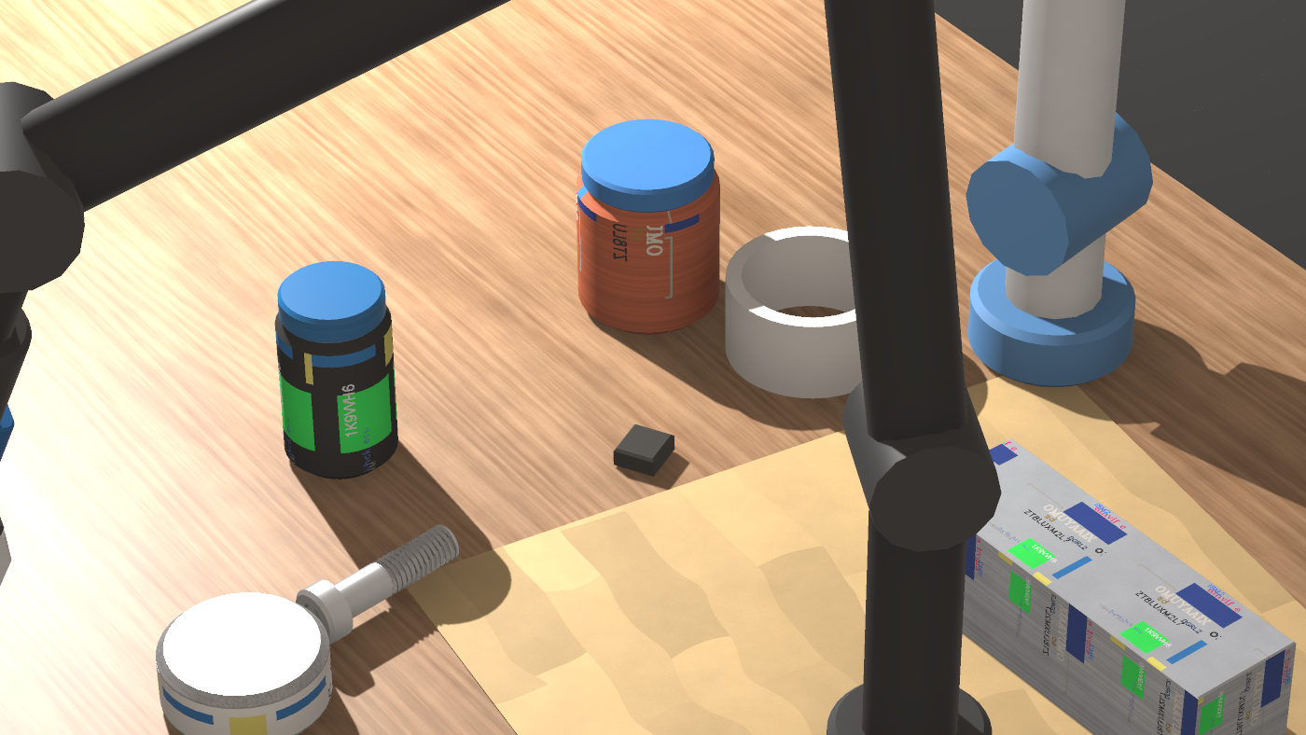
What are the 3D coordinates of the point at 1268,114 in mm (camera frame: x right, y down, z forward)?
(366, -151, 2461)

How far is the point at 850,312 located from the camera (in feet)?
7.270

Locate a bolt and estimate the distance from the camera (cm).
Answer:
(377, 580), 207.9 cm

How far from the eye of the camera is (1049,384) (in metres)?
2.234

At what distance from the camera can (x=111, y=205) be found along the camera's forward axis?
7.825 feet

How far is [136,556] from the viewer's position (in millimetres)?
2133

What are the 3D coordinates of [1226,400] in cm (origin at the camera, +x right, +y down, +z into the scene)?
(30.9, 1.8, 223.1)

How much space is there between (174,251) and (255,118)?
0.694m

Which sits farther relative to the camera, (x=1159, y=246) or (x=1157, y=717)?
(x=1159, y=246)

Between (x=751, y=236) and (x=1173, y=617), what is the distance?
46.5cm

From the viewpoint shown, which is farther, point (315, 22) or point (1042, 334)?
point (1042, 334)

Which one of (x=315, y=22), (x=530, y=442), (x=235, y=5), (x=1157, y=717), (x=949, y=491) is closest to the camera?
(x=315, y=22)

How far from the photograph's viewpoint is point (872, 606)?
191.5 centimetres

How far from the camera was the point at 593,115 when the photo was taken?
2.457 meters

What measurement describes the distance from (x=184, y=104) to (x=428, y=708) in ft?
1.566

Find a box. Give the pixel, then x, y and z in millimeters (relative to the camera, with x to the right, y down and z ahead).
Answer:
[1115,617], at (221, 120, 1980)

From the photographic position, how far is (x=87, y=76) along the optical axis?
2.494 meters

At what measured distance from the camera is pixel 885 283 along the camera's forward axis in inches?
70.37

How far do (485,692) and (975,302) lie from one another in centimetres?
38.2
